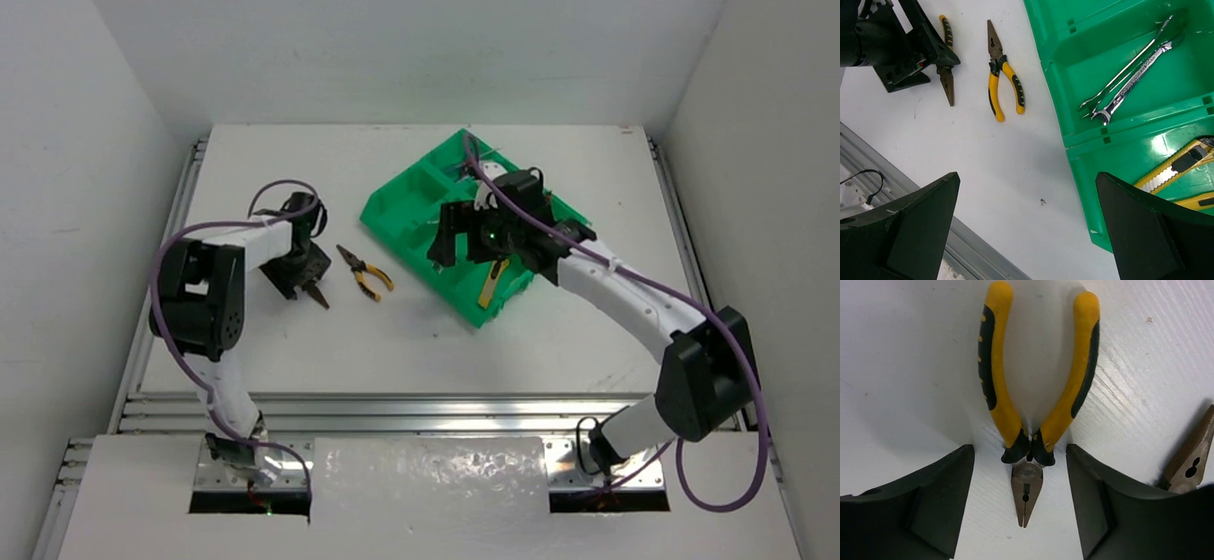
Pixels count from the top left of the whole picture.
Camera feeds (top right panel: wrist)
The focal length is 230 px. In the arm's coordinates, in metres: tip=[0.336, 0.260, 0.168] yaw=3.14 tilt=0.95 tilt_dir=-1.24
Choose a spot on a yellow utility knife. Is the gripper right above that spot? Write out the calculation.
Yellow utility knife: pixel (1176, 169)
Where the gripper would land: (1075, 164)
Error right in the image ≈ 0.108 m
Error up in the image ≈ -0.006 m
Image right, in the arm's axes = (cos(yaw), sin(yaw)) = (cos(3.14), sin(3.14)) = (-1.000, 0.002)
Image up, in the arm's axes = (-sin(yaw), cos(yaw)) = (-0.002, -1.000)
Move = error right · image right + error up · image up = 0.108 · (-1.000, 0.002) + (-0.006) · (-0.002, -1.000) = (-0.108, 0.006) m
Goal = tip + move = (0.336, 0.260) + (-0.108, 0.006) = (0.228, 0.266) m
Length of the move = √((-0.108)² + 0.006²) = 0.108 m
Lined up (within 0.02 m)? 0.108 ≥ 0.02, so no
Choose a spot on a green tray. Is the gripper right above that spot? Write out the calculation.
Green tray: pixel (1057, 87)
Where the gripper would land: (1075, 164)
Error right in the image ≈ -0.019 m
Error up in the image ≈ 0.093 m
Image right, in the arm's axes = (cos(yaw), sin(yaw)) = (cos(3.14), sin(3.14)) = (-1.000, 0.002)
Image up, in the arm's axes = (-sin(yaw), cos(yaw)) = (-0.002, -1.000)
Move = error right · image right + error up · image up = -0.019 · (-1.000, 0.002) + 0.093 · (-0.002, -1.000) = (0.019, -0.093) m
Goal = tip + move = (0.336, 0.260) + (0.019, -0.093) = (0.355, 0.167) m
Length of the move = √(0.019² + (-0.093)²) = 0.095 m
Lined up (within 0.02 m)? 0.095 ≥ 0.02, so no
